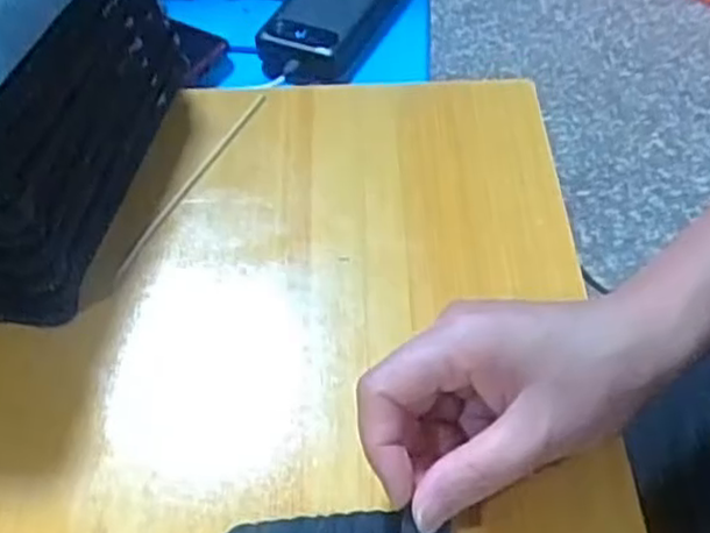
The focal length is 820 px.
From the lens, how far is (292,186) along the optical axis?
1.454ft

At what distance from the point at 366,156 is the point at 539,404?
0.205m

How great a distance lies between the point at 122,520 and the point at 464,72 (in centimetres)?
121.1

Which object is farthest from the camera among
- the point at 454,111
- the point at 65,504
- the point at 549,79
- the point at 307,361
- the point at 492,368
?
the point at 549,79

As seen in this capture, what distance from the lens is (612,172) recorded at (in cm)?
120.0

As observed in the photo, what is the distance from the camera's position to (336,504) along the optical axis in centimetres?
32.5

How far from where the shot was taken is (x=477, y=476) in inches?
11.35

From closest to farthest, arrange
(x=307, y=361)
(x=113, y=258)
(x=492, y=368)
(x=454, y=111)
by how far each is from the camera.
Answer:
(x=492, y=368)
(x=307, y=361)
(x=113, y=258)
(x=454, y=111)

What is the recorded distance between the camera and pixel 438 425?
1.066 feet

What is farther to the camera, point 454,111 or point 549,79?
point 549,79

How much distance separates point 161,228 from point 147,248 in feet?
0.044

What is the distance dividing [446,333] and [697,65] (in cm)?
137.8

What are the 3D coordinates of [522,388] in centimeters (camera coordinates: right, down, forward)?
(5.9, 4.3, 29.4)

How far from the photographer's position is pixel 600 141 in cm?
126.3

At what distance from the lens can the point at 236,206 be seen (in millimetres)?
438

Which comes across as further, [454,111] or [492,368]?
[454,111]

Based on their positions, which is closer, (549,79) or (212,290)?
(212,290)

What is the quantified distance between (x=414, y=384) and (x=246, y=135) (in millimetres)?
228

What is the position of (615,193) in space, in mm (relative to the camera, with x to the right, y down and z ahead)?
(371, -105, 1165)

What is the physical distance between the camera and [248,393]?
0.360m

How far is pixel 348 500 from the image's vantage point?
12.80 inches

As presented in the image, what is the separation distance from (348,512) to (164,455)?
0.081 metres

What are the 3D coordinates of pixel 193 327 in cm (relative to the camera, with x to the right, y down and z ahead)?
(-7.4, 2.8, 38.1)
